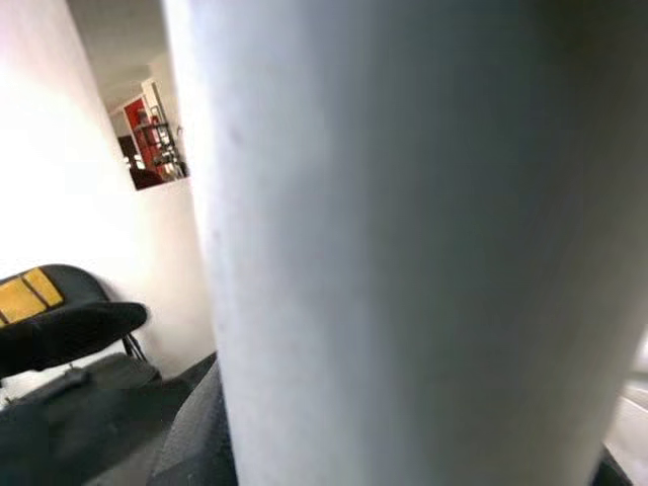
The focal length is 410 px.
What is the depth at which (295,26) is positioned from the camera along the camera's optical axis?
1.80 inches

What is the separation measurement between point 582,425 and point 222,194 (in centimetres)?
6.3

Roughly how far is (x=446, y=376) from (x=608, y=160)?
0.104 feet

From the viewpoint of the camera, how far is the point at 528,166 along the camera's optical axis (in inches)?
1.76

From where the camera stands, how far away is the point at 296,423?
0.199 feet

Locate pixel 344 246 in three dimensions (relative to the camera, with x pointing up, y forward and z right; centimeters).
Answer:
(-0.1, 5.0, 0.3)

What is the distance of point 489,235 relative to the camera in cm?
4.7

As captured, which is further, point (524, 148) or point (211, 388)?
point (211, 388)

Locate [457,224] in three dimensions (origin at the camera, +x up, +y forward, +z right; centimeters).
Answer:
(0.2, 4.7, 1.6)

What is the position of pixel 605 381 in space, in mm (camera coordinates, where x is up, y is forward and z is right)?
(-21, 59, 42)

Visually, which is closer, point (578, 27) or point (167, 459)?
point (578, 27)

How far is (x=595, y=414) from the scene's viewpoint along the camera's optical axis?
6.1 cm

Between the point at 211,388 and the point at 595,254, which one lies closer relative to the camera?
the point at 595,254

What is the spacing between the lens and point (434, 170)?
0.149 ft

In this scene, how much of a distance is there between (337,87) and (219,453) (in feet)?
0.19

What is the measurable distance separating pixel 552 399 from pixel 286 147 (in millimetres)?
50

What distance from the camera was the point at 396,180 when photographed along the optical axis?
0.05m

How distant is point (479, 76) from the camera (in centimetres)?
4.3

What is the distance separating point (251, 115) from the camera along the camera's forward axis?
0.05m

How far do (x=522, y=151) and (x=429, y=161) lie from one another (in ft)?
0.03
